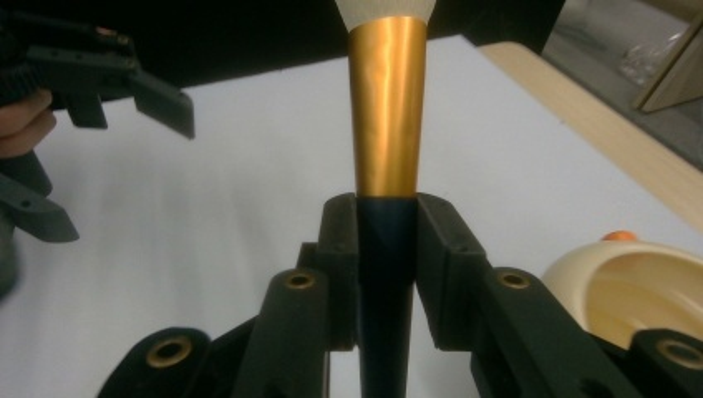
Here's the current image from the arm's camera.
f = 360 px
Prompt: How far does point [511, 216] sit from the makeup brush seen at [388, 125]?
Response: 240 millimeters

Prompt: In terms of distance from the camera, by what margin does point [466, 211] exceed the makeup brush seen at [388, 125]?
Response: 209 millimeters

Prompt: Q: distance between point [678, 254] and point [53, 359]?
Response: 336 millimeters

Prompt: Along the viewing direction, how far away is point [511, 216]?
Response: 288 millimeters

